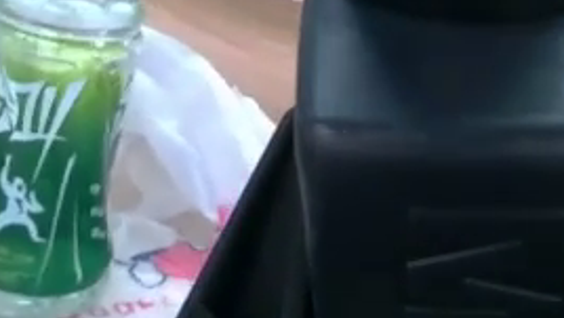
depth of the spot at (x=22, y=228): 365 millimetres
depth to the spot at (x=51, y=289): 380 millimetres
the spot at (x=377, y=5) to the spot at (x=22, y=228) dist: 329 millimetres
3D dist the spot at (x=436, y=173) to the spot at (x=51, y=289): 352 millimetres
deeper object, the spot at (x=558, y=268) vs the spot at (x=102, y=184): The spot at (x=102, y=184)
